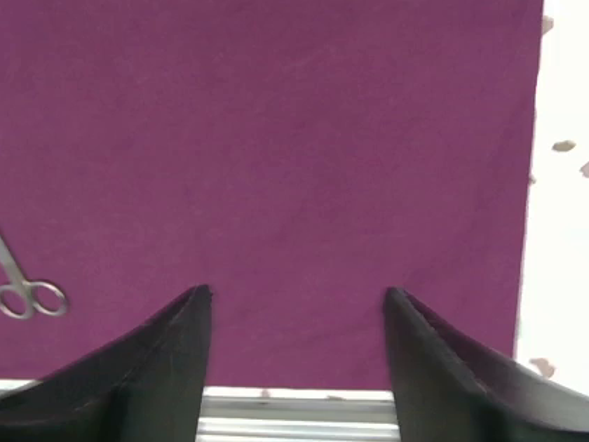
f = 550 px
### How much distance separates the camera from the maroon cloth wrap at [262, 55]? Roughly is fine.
264 mm

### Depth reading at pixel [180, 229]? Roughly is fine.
320 mm

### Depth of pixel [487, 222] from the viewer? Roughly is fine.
286 mm

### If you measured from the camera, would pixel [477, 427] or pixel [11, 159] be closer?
Pixel [477, 427]

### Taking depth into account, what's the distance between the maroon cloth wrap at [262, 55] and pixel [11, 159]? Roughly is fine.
162 mm

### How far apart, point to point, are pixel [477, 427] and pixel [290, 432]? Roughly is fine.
347 mm

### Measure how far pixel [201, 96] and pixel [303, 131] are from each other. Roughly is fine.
55 mm

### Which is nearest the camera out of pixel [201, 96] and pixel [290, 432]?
Pixel [201, 96]

